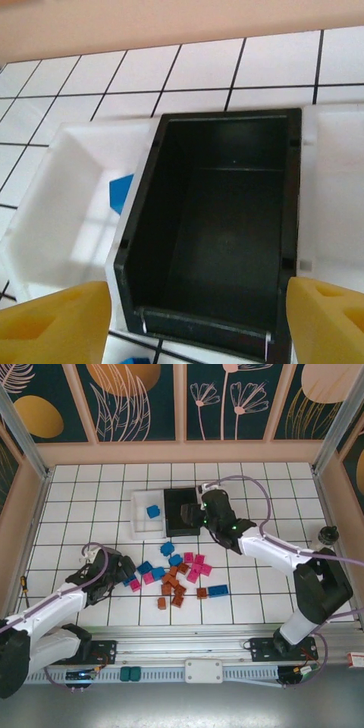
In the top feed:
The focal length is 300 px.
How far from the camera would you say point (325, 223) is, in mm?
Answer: 253 mm.
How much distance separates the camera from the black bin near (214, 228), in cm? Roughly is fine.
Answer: 28 cm.
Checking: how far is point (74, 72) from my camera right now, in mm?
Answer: 522 mm.
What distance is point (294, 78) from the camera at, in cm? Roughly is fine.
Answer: 35 cm.
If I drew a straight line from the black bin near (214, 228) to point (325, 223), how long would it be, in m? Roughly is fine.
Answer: 0.10 m.
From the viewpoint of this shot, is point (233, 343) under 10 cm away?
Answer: No.
